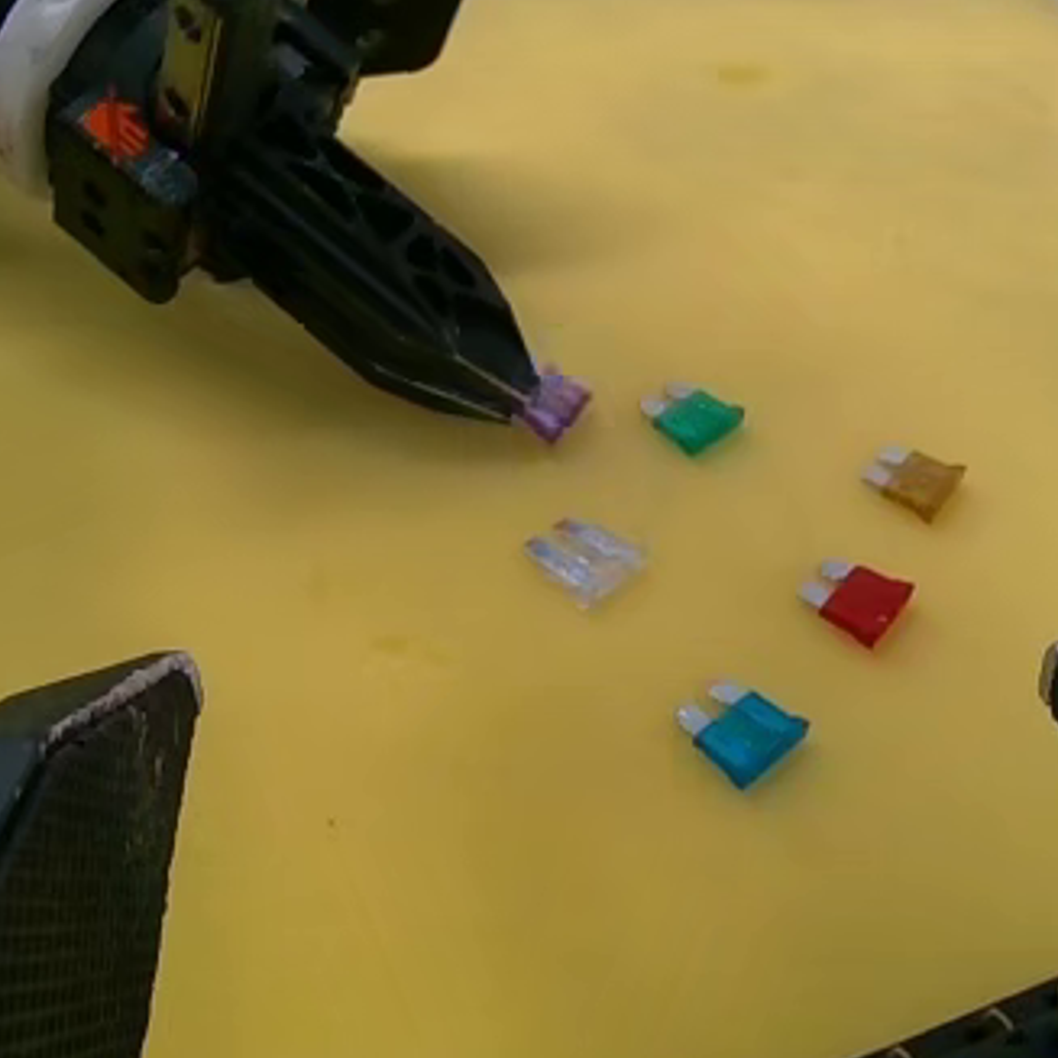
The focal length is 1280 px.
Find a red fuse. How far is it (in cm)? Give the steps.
Position in the image: (859, 600)
Opposite edges: (820, 571), (894, 618)
Apparent size = √((894 - 820)² + (618 - 571)²) = 88 px
True size ≈ 1.8 cm
Distance = focal length × true size / apparent size = 1280 × 1.8 / 88 = 26.2 cm
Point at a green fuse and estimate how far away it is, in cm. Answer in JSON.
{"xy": [687, 412], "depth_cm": 29.5}
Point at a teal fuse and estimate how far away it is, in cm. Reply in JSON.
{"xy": [752, 729], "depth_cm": 23.1}
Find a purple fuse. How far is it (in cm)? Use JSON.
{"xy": [558, 402], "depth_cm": 28.8}
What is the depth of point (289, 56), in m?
0.27
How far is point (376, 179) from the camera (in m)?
0.27
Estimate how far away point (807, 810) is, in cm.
22.6
